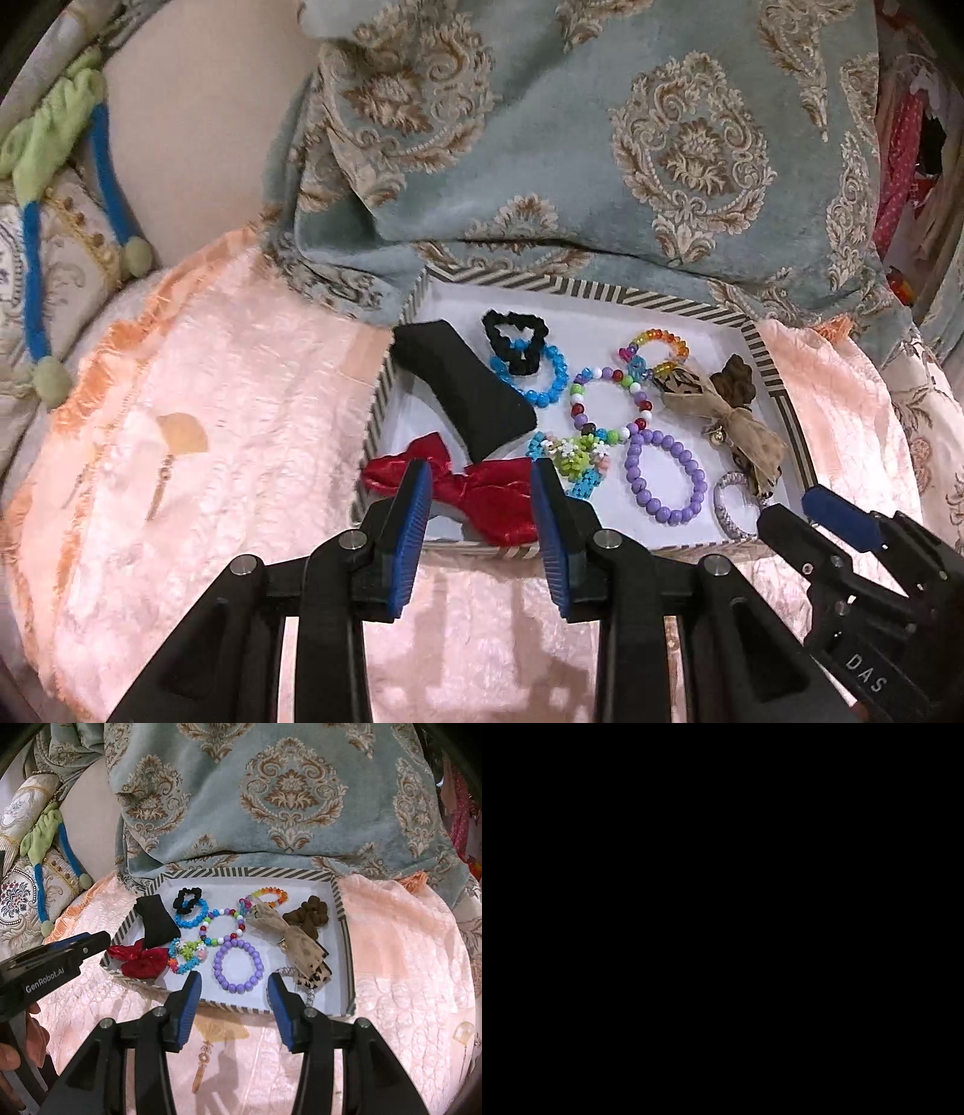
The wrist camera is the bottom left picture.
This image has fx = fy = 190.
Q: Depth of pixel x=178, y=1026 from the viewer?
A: 7.0cm
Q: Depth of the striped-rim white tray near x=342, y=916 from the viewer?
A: 20.7cm
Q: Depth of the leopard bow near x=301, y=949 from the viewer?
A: 18.3cm
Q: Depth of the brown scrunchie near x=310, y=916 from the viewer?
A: 22.9cm
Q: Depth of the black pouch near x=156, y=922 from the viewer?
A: 26.1cm
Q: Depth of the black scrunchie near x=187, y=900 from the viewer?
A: 32.4cm
